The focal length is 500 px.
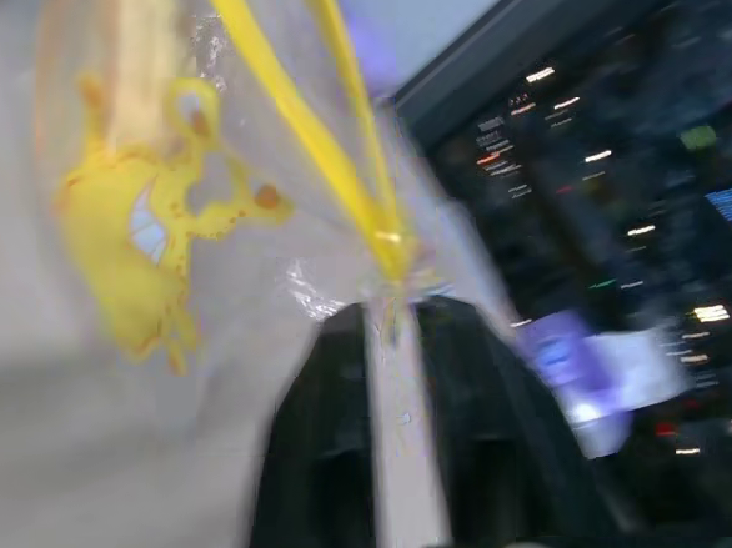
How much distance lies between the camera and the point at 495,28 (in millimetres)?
745

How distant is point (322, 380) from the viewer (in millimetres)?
75

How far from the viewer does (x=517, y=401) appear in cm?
6.8

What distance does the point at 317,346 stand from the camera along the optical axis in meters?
0.081

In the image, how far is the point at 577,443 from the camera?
63 millimetres

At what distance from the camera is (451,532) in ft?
0.205

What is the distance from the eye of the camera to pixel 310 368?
7.7 centimetres

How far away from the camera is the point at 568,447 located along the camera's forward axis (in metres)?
0.062

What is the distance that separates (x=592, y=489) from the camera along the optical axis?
56 mm
